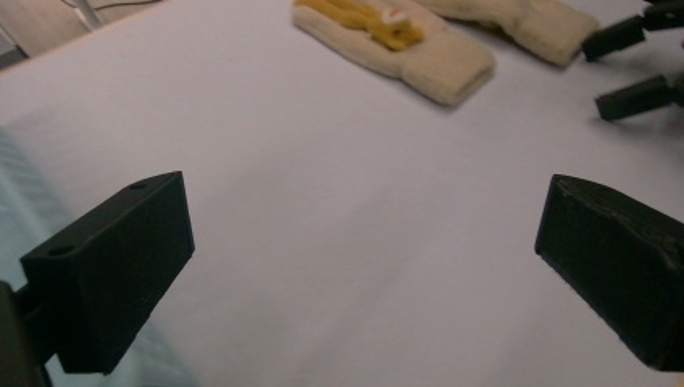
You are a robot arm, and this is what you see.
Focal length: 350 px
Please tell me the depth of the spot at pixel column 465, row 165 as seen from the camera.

25.0 centimetres.

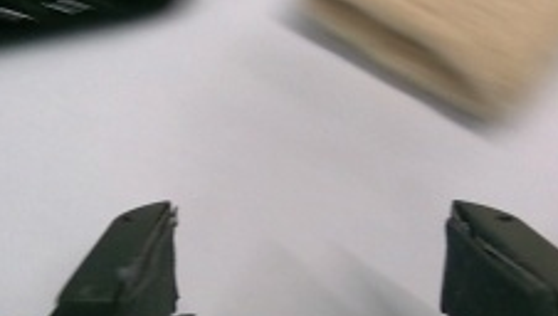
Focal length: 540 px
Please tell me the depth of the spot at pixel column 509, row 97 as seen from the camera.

14.0 centimetres.

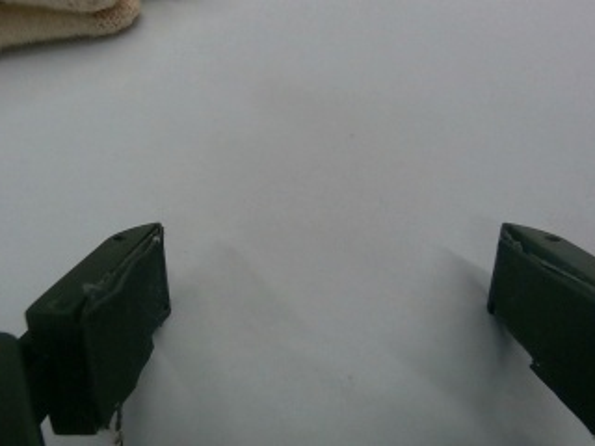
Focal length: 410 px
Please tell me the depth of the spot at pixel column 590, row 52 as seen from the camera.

14.9 centimetres.

